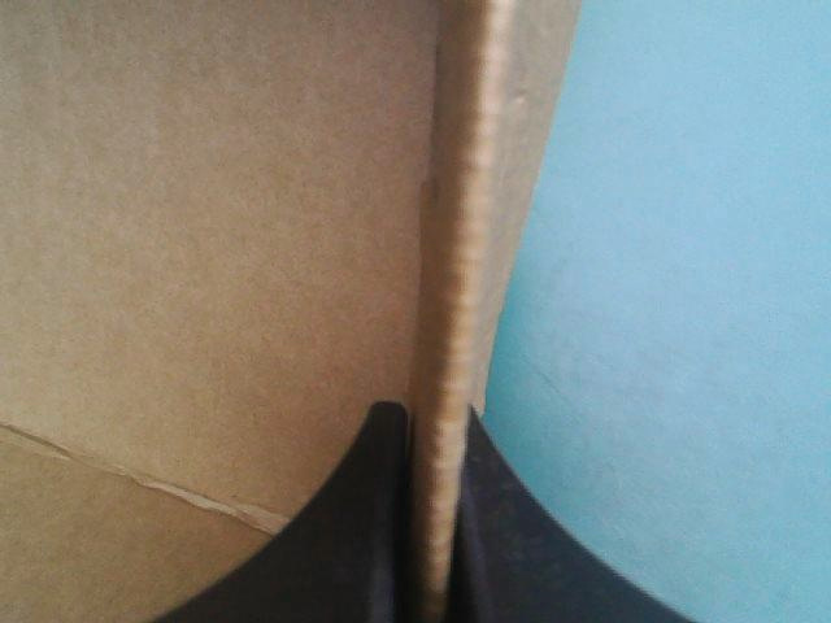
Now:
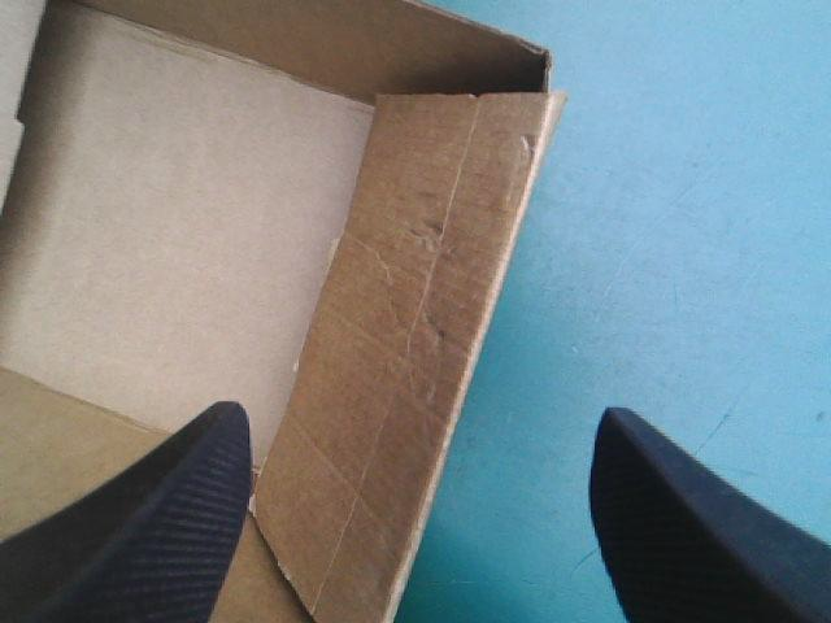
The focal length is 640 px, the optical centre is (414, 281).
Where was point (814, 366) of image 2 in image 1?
out of view
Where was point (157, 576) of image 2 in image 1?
on the gripper
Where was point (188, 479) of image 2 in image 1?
on the gripper
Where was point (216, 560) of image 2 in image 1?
on the gripper
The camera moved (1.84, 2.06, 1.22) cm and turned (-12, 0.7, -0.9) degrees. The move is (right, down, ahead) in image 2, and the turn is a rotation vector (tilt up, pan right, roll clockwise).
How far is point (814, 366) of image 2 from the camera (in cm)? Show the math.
In image 1: out of view, so can't triangulate
Estimated depth ~ 26.9 cm
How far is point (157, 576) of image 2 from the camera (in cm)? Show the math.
In image 1: it moves with the camera, so can't triangulate
Estimated depth ~ 8.3 cm
